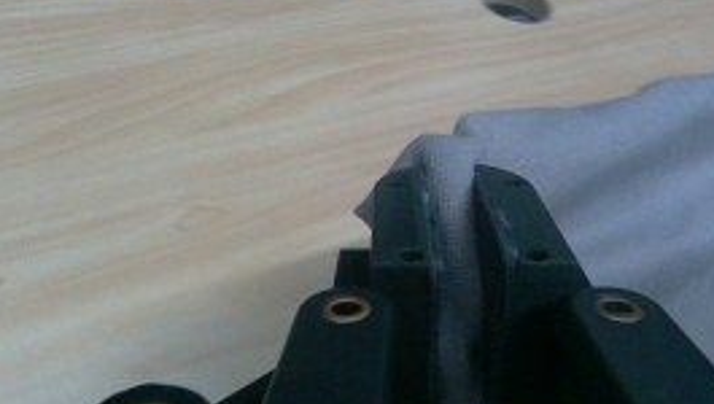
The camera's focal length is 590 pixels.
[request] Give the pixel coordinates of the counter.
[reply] (95, 119)
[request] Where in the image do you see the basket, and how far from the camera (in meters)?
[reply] Not in the image
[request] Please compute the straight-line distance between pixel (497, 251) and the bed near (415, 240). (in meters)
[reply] Bed not visible
